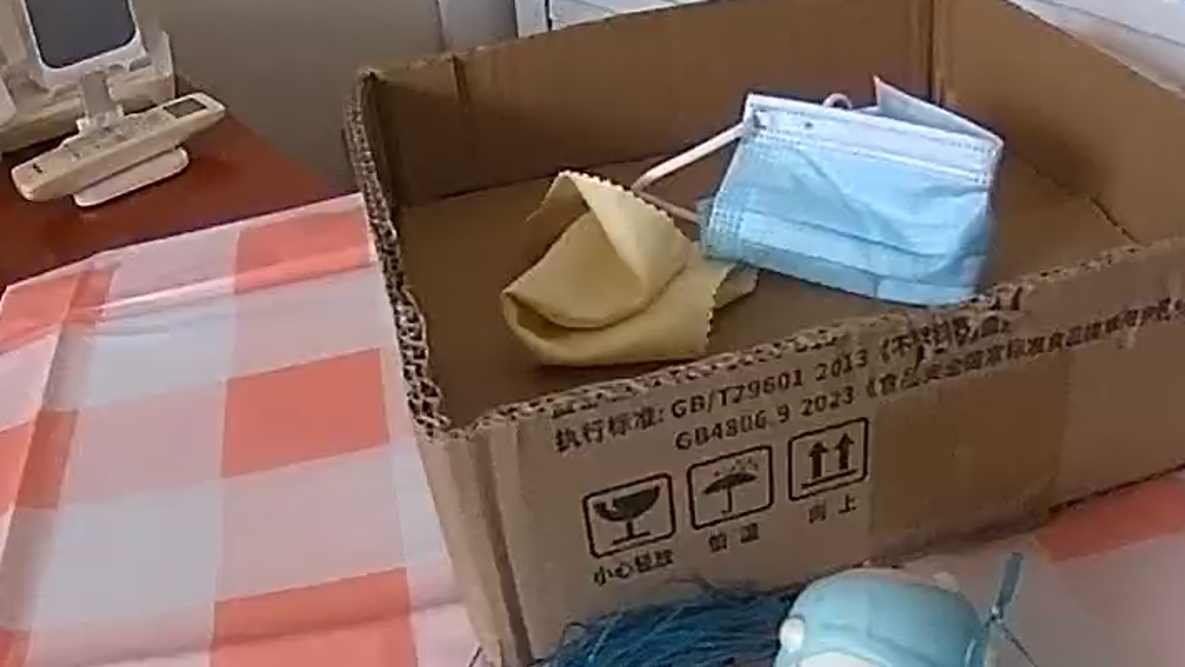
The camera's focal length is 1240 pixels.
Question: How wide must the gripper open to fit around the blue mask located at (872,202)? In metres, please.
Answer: 0.058 m

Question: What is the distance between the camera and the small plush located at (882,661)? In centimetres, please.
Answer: 24.7 cm

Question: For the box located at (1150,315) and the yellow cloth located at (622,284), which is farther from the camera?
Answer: The yellow cloth

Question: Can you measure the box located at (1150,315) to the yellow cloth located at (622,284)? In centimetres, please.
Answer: 15.6 cm

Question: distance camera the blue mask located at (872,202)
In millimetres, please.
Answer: 376 mm

